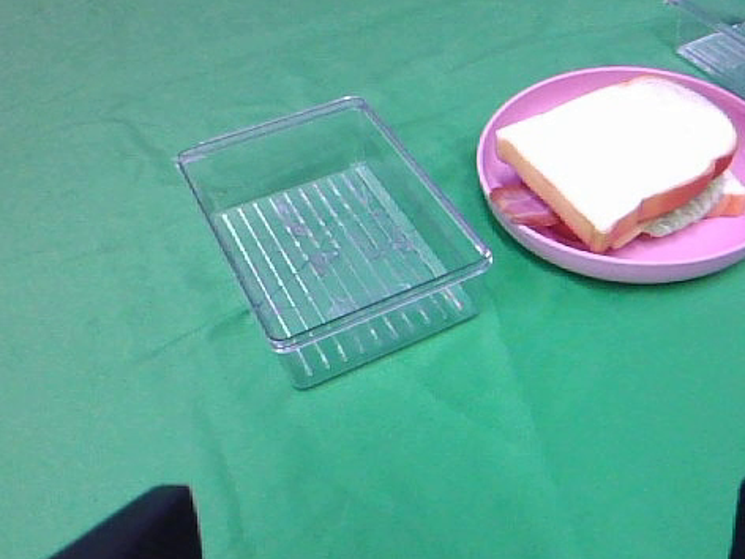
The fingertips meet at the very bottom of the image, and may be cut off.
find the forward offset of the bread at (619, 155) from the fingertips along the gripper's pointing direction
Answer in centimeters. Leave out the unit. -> 40.3
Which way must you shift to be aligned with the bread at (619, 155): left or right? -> right
